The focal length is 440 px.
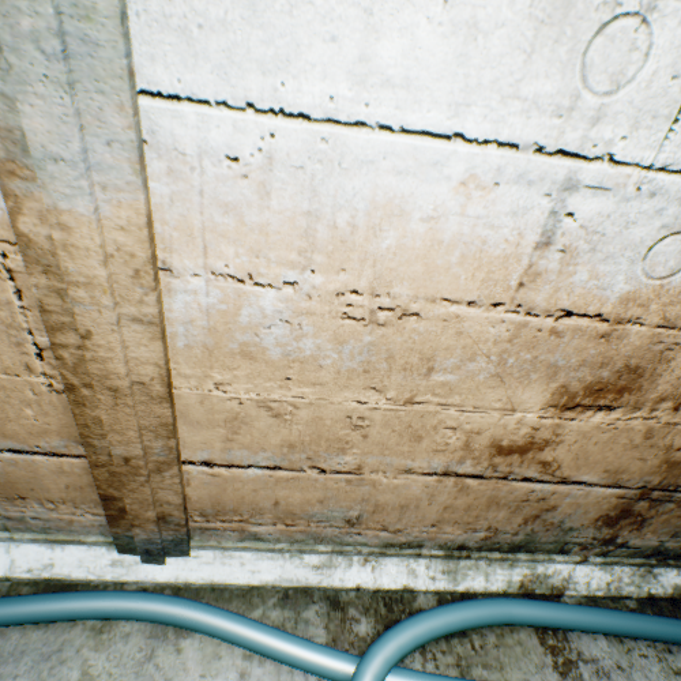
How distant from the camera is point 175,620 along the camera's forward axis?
4.67ft

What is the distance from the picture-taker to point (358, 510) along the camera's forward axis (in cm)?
151

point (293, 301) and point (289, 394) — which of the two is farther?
point (289, 394)

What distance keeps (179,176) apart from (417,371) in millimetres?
719

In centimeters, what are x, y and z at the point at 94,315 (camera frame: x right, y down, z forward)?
(-54, -5, 95)

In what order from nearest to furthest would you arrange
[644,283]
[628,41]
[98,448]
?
[628,41] → [644,283] → [98,448]

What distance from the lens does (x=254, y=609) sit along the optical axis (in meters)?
1.55

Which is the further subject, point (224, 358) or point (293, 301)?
point (224, 358)

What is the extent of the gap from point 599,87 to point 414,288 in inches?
18.9

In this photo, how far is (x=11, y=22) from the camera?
2.21 ft

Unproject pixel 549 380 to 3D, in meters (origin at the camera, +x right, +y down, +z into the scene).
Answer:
(0.57, 0.12, 1.21)

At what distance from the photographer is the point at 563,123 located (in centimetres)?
85

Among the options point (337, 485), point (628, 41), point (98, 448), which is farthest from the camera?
point (337, 485)

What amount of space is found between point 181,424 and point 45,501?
2.08 ft

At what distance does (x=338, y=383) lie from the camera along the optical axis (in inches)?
46.3

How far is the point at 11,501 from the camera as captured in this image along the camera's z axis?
4.57 feet

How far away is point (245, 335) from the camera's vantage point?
107 centimetres

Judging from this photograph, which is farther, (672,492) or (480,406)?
(672,492)

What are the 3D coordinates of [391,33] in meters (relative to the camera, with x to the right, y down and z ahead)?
(0.08, -0.50, 0.76)

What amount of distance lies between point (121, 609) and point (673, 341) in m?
1.88

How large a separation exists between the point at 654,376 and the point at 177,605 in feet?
5.49

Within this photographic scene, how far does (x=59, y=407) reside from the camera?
117cm

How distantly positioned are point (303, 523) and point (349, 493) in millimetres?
239
